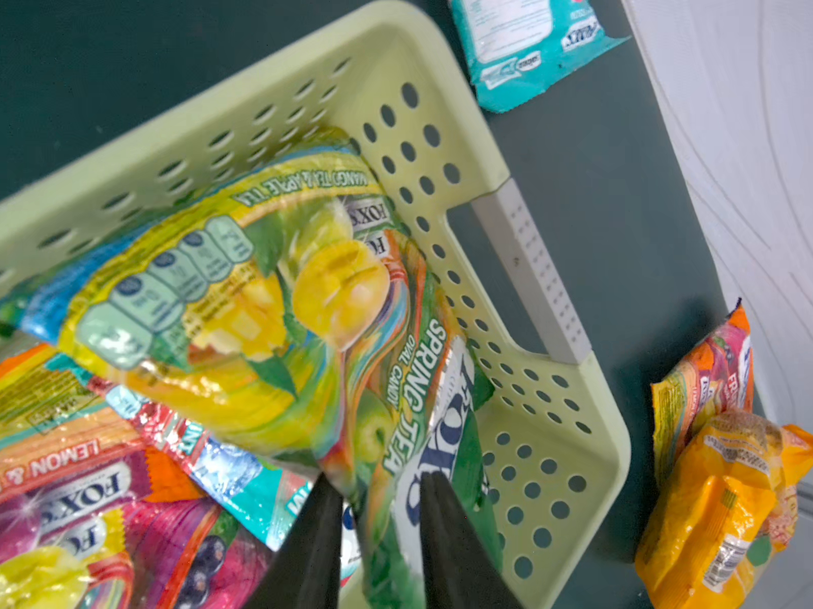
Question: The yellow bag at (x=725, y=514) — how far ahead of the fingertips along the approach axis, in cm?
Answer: 10.0 cm.

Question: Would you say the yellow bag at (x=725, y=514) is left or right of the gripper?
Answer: Right.

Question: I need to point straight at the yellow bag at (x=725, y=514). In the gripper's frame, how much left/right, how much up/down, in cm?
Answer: 26.2 cm right, 16.3 cm down.

